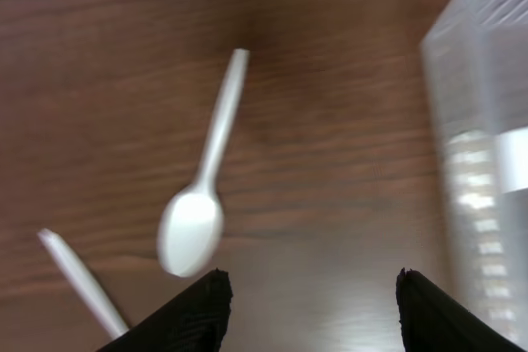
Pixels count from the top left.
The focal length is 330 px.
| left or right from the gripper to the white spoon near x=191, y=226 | left |
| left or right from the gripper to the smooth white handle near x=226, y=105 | left |
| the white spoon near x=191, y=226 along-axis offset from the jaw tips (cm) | 12 |
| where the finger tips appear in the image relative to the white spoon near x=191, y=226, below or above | below |
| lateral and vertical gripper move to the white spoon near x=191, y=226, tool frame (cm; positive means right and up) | [-9, -7] |
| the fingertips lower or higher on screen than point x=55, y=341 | higher |
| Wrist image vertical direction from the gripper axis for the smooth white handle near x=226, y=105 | up |
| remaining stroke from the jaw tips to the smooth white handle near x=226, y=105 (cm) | 16 |
